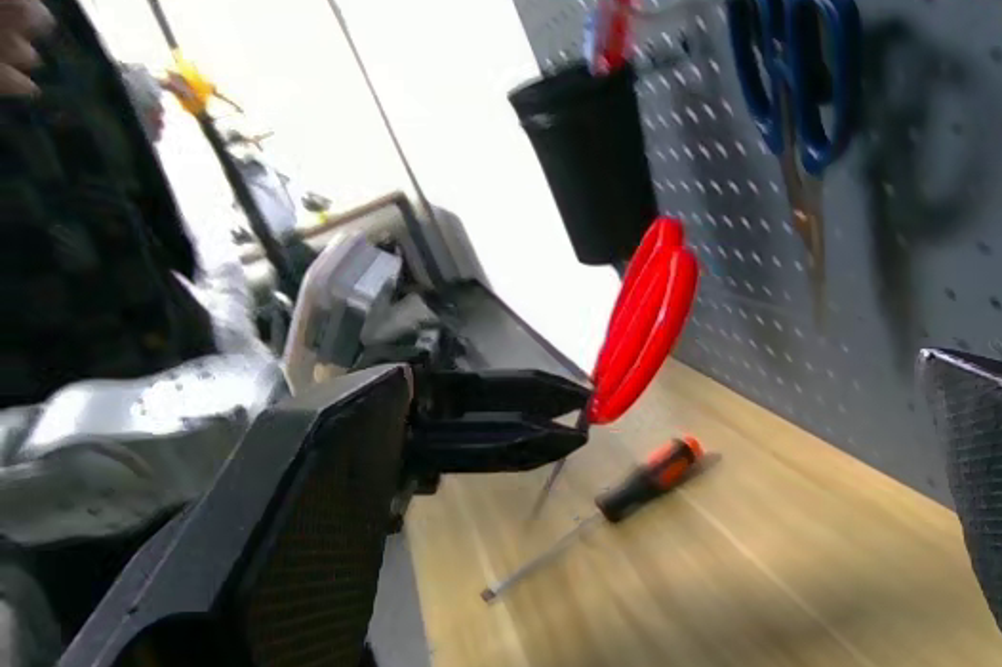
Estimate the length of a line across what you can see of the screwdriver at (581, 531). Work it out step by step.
Physical span ≈ 18.7 cm
Edge pixels: (489, 601), (700, 444)
Apparent span = sqrt((700 - 489)^2 + (601 - 444)^2) = 263 px
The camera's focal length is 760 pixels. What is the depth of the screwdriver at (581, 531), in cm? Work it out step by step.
Depth = focal length * physical span / apparent span = 760 * 18.7 / 263 = 54.0 cm
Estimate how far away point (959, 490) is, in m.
0.096
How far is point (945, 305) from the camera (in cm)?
32.6
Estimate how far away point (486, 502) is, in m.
0.655
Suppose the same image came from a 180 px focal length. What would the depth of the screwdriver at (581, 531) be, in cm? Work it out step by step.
Depth = focal length * physical span / apparent span = 180 * 18.7 / 263 = 12.8 cm
